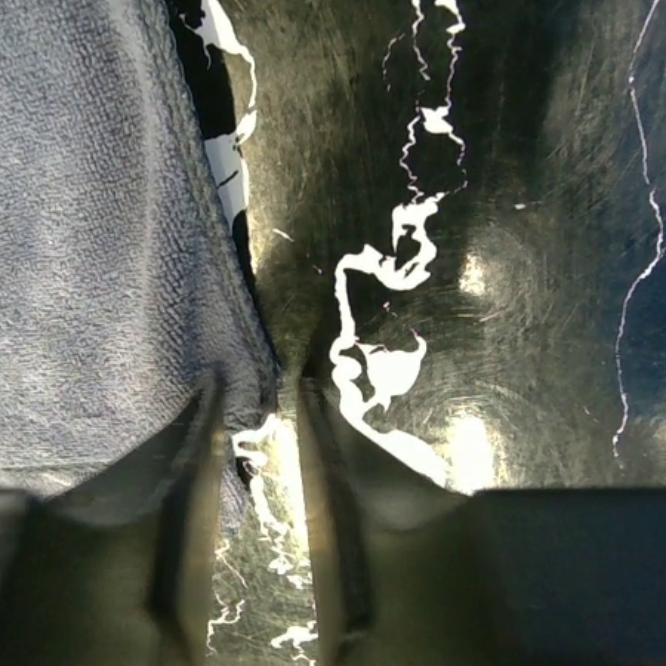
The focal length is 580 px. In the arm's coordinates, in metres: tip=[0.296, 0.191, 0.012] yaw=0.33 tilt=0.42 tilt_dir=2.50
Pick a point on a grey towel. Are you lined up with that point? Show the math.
Grey towel: at (15, 284)
Where the gripper would land: (261, 389)
Gap right in the picture ≈ -0.062 m
Gap up in the picture ≈ 0.026 m
Picture right, in the arm's axes = (cos(yaw), sin(yaw)) = (cos(0.33), sin(0.33)) = (0.946, 0.324)
Picture up, in the arm's axes = (-sin(yaw), cos(yaw)) = (-0.324, 0.946)
Move = gap right × picture right + gap up × picture up = -0.062 × (0.946, 0.324) + 0.026 × (-0.324, 0.946) = (-0.067, 0.005) m
New position = tip + move = (0.296, 0.191) + (-0.067, 0.005) = (0.229, 0.196) m
Distance to move = √((-0.067)² + 0.005²) = 0.067 m
Lined up (within 0.02 m)? 0.067 ≥ 0.02, so no
